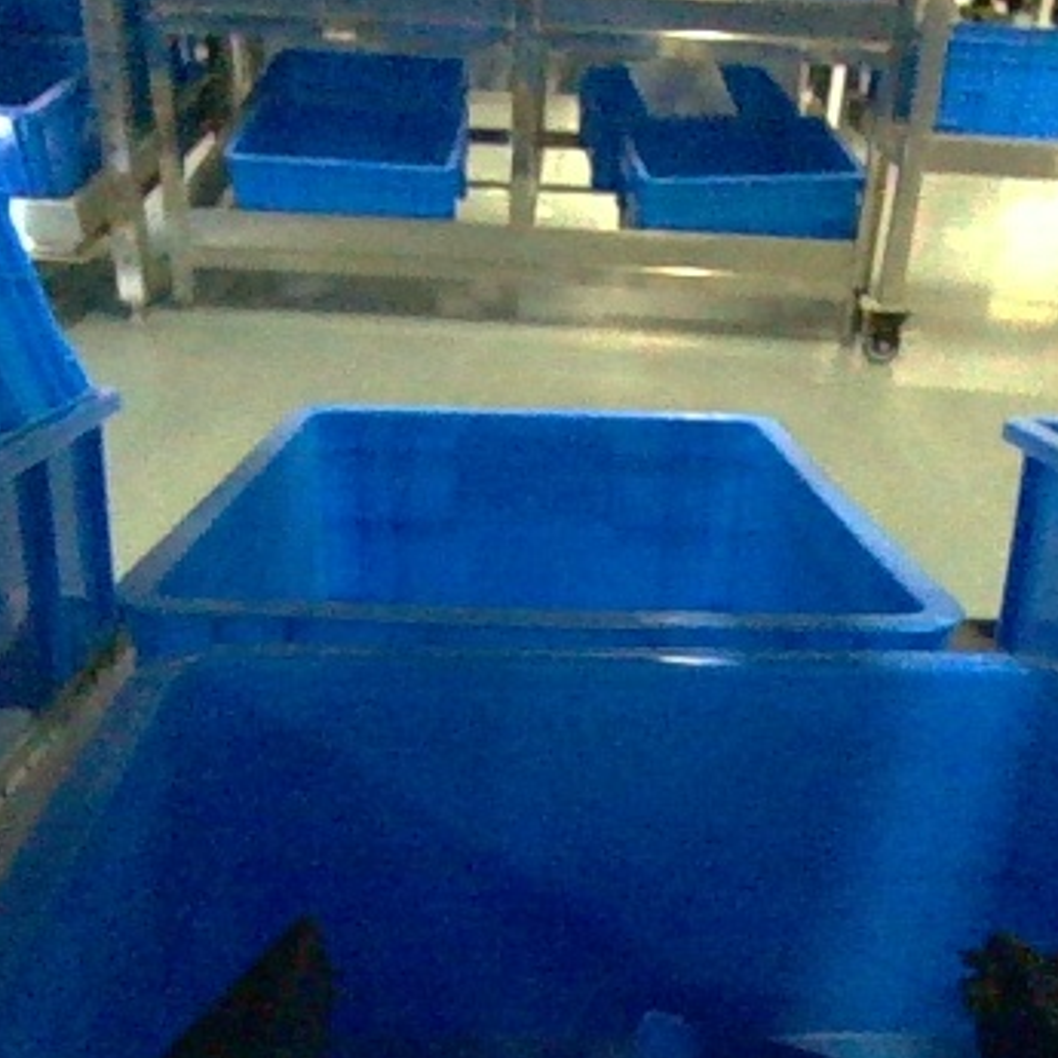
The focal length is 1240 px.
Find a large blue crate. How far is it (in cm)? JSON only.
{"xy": [375, 529], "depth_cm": 86.0}
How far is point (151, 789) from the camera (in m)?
0.366
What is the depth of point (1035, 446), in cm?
79.3
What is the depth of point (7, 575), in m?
0.694
